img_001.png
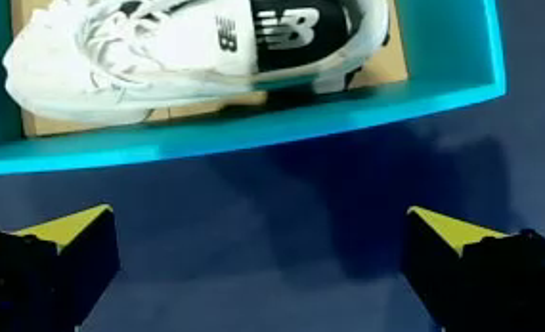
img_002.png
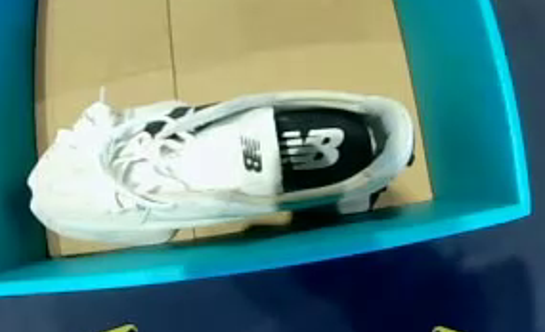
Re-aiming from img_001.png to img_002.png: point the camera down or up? up
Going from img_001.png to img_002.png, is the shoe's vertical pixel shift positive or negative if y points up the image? negative
